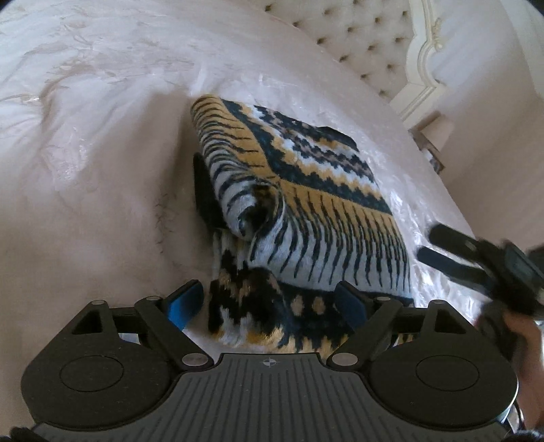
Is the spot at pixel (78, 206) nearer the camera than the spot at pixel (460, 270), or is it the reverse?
the spot at pixel (78, 206)
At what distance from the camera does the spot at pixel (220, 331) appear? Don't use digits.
twelve centimetres
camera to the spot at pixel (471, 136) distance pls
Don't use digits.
one hundred thirty-two centimetres
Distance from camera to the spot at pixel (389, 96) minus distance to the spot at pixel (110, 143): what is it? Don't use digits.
ninety-nine centimetres
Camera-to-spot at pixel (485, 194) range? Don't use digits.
one hundred thirty-seven centimetres
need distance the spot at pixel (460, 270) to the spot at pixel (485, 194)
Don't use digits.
one hundred eighty-seven centimetres
